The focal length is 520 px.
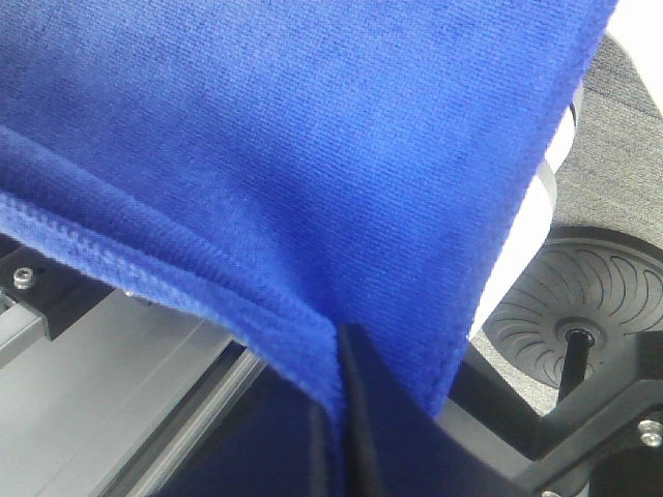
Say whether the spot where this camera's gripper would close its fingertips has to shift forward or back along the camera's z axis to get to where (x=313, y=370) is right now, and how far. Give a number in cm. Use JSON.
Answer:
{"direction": "back", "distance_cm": 2.6}

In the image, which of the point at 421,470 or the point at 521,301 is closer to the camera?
the point at 421,470

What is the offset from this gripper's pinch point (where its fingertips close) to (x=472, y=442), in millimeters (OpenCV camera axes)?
(73, 79, 152)

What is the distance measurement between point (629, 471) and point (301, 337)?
16.7 cm

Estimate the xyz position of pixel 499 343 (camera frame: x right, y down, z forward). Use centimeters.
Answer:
(41.4, 27.7, 128.1)

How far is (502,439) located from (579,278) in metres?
0.922

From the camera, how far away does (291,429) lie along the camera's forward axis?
0.250 feet

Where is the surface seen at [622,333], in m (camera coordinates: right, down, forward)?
(0.605, 0.215, 1.090)

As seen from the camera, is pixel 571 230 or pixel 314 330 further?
pixel 571 230

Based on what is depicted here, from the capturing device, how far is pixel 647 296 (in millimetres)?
1031

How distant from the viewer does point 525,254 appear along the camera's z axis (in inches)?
18.70

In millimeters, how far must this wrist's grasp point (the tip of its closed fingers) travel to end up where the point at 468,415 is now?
178

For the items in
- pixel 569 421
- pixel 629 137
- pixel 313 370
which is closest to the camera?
pixel 313 370

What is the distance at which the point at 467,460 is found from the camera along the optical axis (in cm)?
6.8

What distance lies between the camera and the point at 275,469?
6.5cm

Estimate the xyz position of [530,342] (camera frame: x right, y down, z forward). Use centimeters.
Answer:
(46.7, 26.2, 122.4)

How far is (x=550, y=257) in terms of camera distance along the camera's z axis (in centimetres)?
109.1

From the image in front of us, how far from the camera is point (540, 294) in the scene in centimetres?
114.2

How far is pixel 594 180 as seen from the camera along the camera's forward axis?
39.33 inches

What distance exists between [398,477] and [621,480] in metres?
0.183

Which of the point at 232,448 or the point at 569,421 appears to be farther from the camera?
the point at 569,421

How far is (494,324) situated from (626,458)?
3.594 feet

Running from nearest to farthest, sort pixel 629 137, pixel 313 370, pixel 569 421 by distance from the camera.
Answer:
1. pixel 313 370
2. pixel 569 421
3. pixel 629 137

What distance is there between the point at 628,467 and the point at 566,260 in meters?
0.952

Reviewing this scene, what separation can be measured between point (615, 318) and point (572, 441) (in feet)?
3.226

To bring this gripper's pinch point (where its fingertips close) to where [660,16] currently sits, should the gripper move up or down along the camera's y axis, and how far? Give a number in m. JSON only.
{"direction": "up", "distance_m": 0.096}

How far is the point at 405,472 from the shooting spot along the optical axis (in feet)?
0.212
